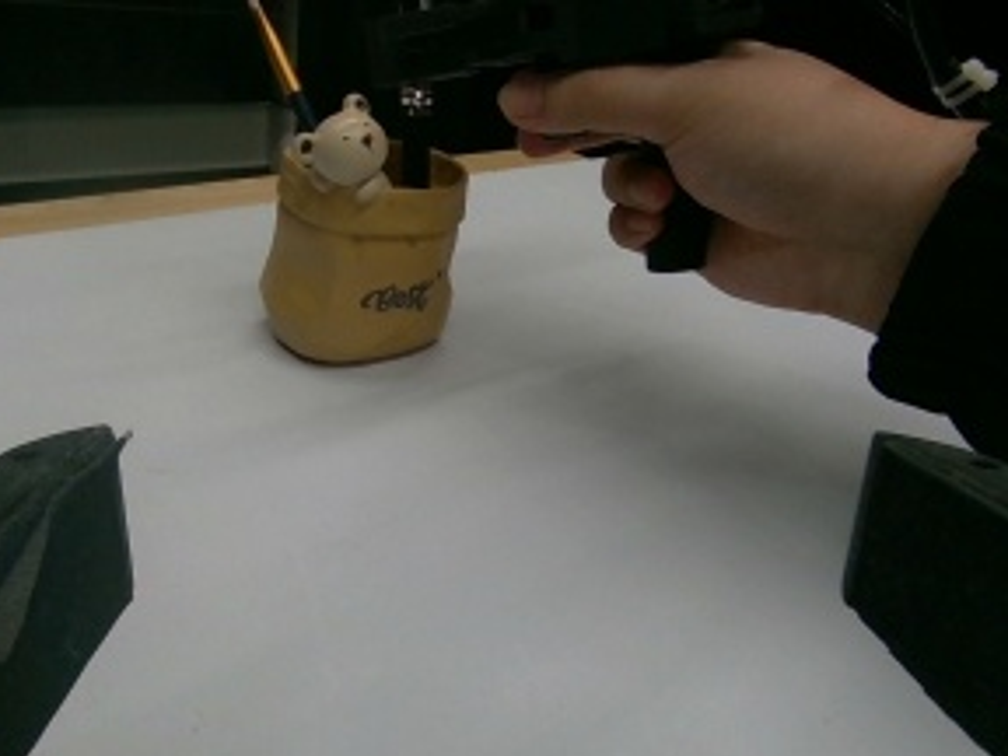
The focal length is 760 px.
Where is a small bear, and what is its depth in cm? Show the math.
Location: (344, 152)
Edge pixels: (325, 119), (376, 195)
Apparent size = sqrt((376 - 325)^2 + (195 - 119)^2) = 92 px
Physical size ≈ 3.2 cm
Depth = focal length * physical size / apparent size = 760 * 3.2 / 92 = 26.4 cm
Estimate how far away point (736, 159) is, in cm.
24.0
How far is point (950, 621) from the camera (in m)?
0.07
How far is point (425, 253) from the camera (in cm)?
31.0
